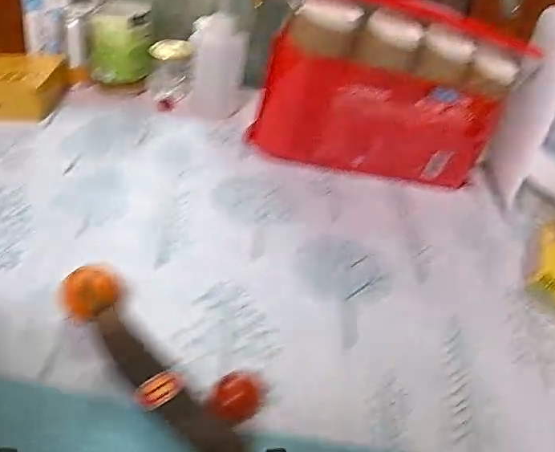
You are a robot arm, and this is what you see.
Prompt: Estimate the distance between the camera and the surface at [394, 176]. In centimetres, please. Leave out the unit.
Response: 58.3

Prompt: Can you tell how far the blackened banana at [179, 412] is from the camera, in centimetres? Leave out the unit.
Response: 27.5

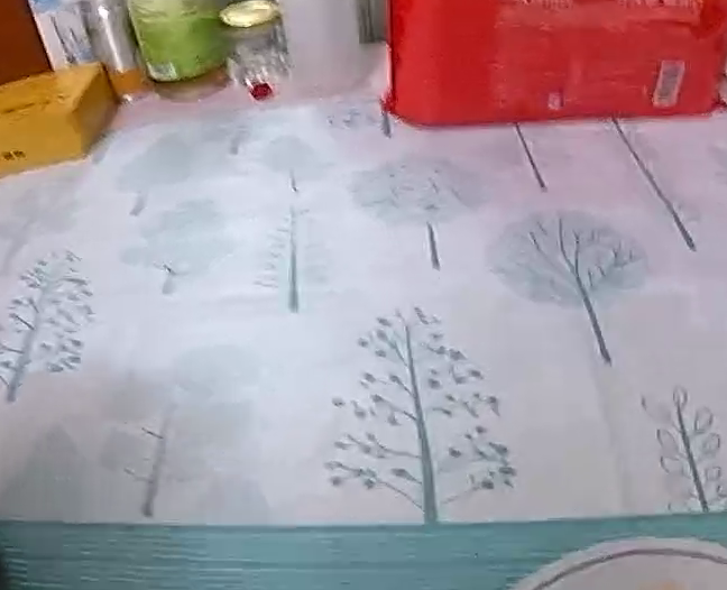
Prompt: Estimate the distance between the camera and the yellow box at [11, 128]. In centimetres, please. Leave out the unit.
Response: 51.1

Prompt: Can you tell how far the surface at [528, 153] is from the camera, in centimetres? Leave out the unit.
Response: 48.3

